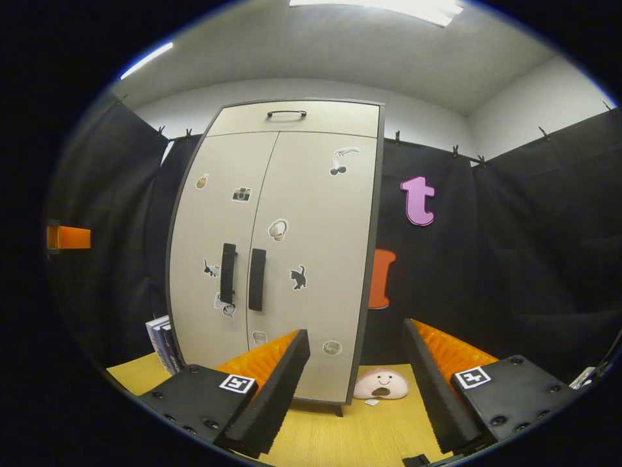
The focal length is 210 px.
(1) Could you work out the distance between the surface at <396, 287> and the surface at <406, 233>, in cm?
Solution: 31.3 cm
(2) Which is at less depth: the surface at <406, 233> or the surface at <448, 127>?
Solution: the surface at <406, 233>
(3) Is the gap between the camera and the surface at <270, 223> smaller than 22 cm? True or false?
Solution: false
